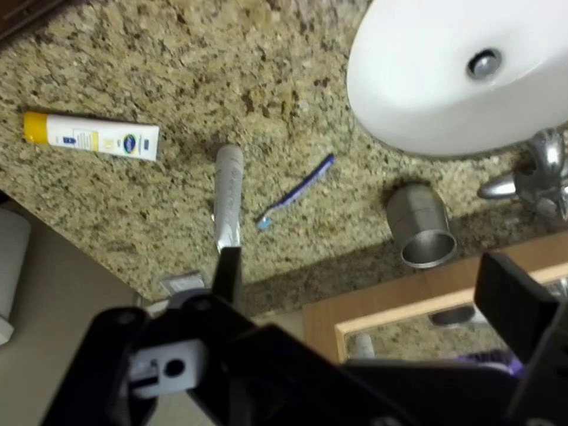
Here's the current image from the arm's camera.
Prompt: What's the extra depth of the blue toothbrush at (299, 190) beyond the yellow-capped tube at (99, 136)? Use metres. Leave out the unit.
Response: 0.103

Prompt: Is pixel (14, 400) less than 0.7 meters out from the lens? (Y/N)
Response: N

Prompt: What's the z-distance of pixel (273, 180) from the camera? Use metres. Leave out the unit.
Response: 0.669

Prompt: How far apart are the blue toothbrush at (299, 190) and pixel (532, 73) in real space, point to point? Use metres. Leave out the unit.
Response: 0.354

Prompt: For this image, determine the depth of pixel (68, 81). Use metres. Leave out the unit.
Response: 0.535

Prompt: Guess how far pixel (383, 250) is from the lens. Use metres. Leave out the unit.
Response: 0.782

